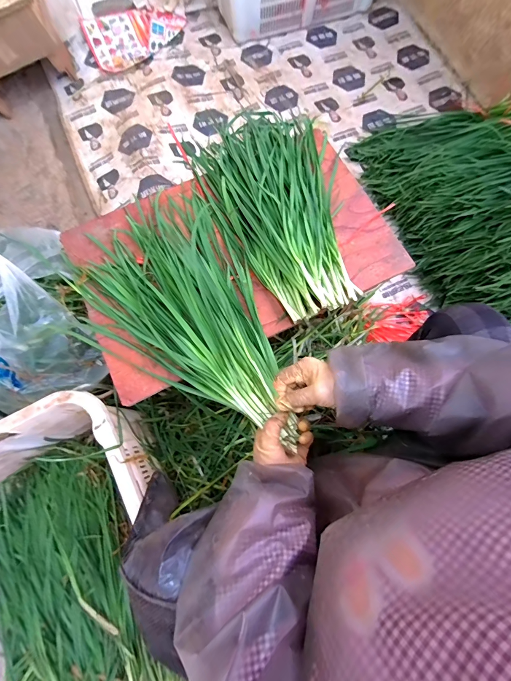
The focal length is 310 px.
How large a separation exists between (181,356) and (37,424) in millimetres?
318

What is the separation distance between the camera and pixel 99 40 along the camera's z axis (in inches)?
43.31

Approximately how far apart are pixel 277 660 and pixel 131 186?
109.6 centimetres

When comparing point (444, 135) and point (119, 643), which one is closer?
point (119, 643)

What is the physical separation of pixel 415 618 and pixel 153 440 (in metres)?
0.63

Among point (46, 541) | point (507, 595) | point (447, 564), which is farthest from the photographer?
point (46, 541)

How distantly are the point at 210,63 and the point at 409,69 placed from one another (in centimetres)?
70.1

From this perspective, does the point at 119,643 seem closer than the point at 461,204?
Yes

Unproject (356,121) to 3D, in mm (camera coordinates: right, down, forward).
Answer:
(346, -747, 1057)

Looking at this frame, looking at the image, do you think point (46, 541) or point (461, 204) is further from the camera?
point (461, 204)

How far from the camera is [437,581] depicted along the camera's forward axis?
0.709 feet

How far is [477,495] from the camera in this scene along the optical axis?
9.61 inches

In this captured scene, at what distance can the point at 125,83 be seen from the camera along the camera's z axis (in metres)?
1.08

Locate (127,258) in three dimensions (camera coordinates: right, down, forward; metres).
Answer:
(-0.241, -0.154, 0.583)

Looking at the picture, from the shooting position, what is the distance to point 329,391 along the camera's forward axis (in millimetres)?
408

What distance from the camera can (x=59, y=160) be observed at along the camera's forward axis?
3.494 ft

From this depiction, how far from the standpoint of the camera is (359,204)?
62.2cm

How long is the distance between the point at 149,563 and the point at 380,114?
1.36 meters

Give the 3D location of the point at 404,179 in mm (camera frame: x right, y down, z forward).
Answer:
(437, -473, 908)

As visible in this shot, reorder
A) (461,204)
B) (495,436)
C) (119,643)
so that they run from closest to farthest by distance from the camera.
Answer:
(495,436) < (119,643) < (461,204)

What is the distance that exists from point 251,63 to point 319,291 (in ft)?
3.59

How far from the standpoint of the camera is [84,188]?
1019 millimetres

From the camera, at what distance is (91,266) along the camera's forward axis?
583 mm
